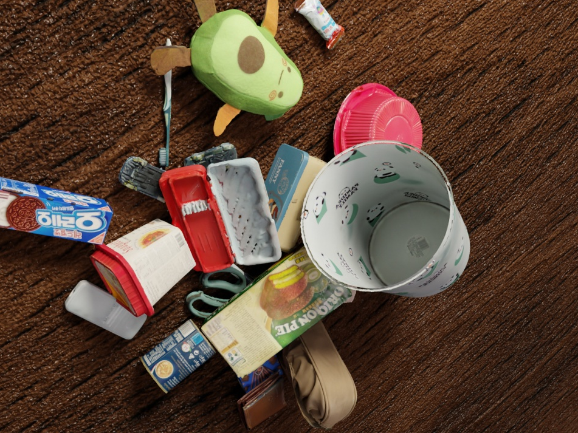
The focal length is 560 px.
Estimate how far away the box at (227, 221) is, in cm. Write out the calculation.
Edge pixels: (199, 164), (223, 269)
True size: about 16.8 cm
Size in the image = sqrt((223 - 199)^2 + (269 - 164)^2) = 108 px
Distance from the camera = focal length * true size / size in the image = 560 * 16.8 / 108 = 87.1 cm
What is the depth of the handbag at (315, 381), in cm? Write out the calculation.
Edge pixels: (298, 338), (342, 420)
True size: about 17.2 cm
Size in the image = sqrt((342 - 298)^2 + (420 - 338)^2) = 93 px
Distance from the camera = focal length * true size / size in the image = 560 * 17.2 / 93 = 103.6 cm
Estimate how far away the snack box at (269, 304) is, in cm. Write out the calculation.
Edge pixels: (218, 352), (325, 275)
True size: about 22.2 cm
Size in the image = sqrt((325 - 218)^2 + (352 - 275)^2) = 132 px
Distance from the camera = focal length * true size / size in the image = 560 * 22.2 / 132 = 94.2 cm
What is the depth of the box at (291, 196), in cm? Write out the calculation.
Edge pixels: (314, 156), (281, 250)
True size: about 16.8 cm
Size in the image = sqrt((314 - 281)^2 + (250 - 156)^2) = 100 px
Distance from the camera = focal length * true size / size in the image = 560 * 16.8 / 100 = 94.1 cm
